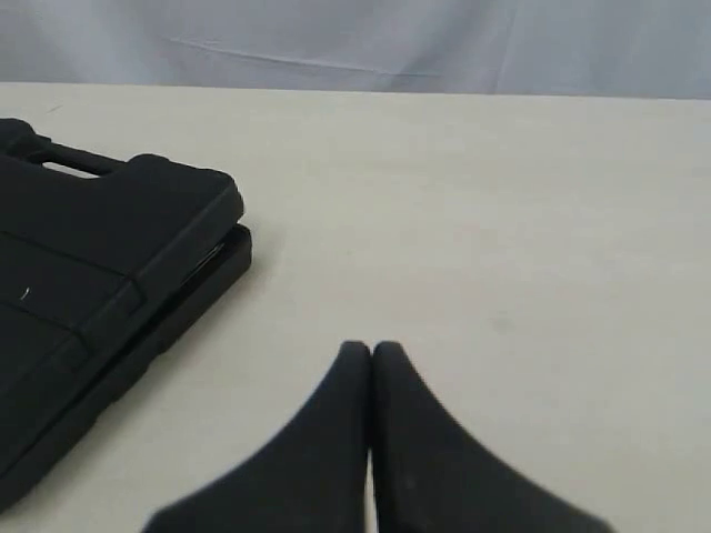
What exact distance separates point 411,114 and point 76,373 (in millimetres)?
439

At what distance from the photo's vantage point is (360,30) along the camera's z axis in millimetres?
1012

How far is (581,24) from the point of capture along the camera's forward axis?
0.932 m

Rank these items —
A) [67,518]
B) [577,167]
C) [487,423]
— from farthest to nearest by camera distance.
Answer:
[577,167] > [487,423] > [67,518]

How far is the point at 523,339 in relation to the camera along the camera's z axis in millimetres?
344

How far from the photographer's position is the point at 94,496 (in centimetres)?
26.6

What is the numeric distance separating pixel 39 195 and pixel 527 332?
12.68 inches

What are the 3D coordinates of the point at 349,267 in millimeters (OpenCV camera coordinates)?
(-4, 16, 398)

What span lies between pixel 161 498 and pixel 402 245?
23.4 cm

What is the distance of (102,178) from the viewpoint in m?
0.366

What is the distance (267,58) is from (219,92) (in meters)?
0.434

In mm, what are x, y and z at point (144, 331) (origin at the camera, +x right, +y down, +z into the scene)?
(-119, 49, 314)

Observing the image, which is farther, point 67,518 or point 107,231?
point 107,231

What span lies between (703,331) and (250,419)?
0.933 ft

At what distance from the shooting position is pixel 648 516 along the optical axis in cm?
25.8

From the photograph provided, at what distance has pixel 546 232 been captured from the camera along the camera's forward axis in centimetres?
43.1

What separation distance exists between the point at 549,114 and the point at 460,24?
0.456 metres

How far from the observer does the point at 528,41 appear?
0.970 m

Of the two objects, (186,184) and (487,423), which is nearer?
(487,423)

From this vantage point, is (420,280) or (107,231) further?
(420,280)

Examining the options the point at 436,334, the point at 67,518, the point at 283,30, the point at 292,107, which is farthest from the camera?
the point at 283,30

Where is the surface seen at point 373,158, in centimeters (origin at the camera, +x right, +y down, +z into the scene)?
(1.9, -8.4, 52.9)

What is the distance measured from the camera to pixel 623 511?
261 millimetres
